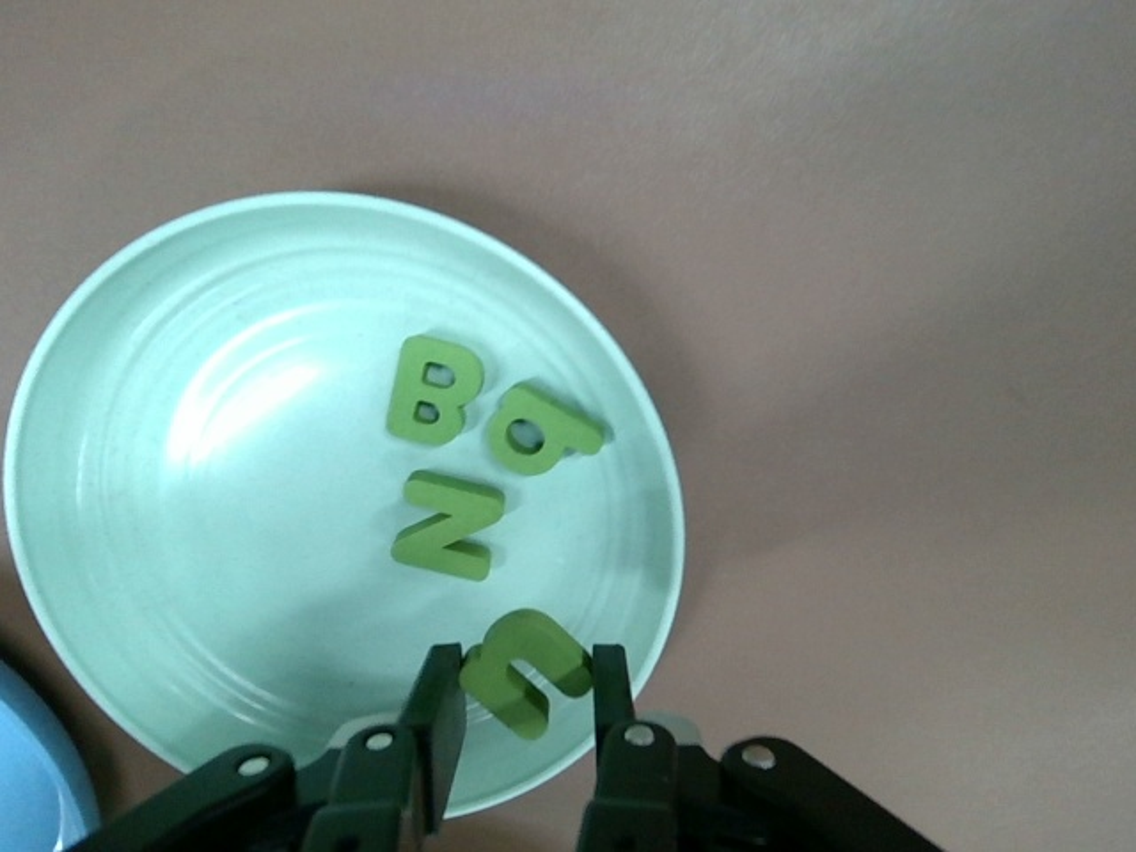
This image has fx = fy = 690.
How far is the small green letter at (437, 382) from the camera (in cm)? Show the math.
Real span ≈ 3.0 cm
Edge pixels: (422, 443), (447, 343)
Span in the image = √((447 − 422)² + (443 − 343)²) = 103 px
Distance from the camera = focal length × real span / span in the image = 690 × 3.0 / 103 = 20.1 cm
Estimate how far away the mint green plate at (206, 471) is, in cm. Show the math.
Real span ≈ 19.2 cm
Edge pixels: (10, 536), (649, 400)
Span in the image = √((649 − 10)² + (536 − 400)²) = 653 px
Distance from the camera = focal length × real span / span in the image = 690 × 19.2 / 653 = 20.3 cm
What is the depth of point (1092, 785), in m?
0.247
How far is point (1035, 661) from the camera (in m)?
0.234
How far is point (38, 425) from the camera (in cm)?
19.7
